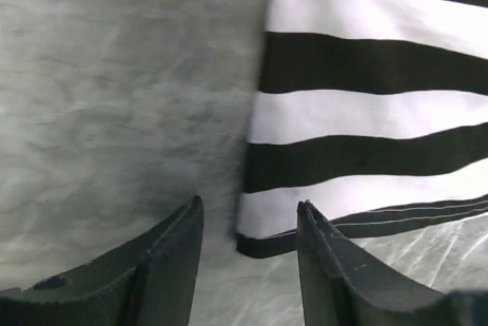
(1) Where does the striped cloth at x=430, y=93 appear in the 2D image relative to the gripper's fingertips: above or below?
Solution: above
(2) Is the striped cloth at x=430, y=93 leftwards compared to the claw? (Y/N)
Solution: N
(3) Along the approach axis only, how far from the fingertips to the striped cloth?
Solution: about 4.9 centimetres
